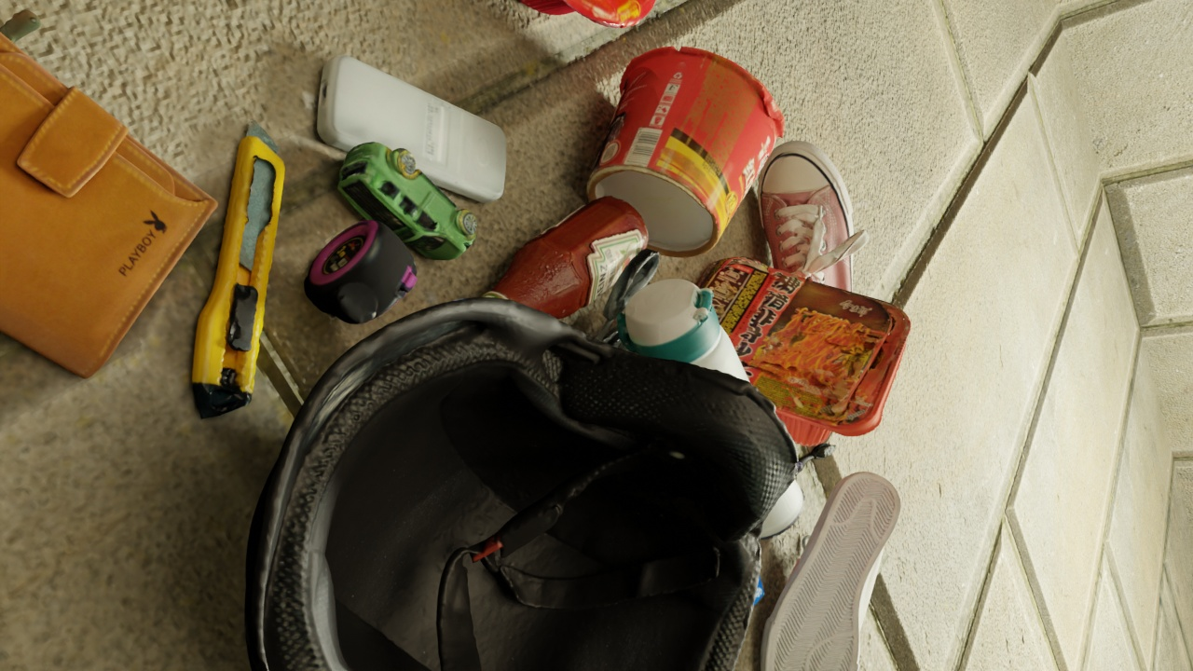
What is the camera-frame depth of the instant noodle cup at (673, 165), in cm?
66.4
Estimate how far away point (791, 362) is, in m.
0.694
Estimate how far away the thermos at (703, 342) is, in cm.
64.0
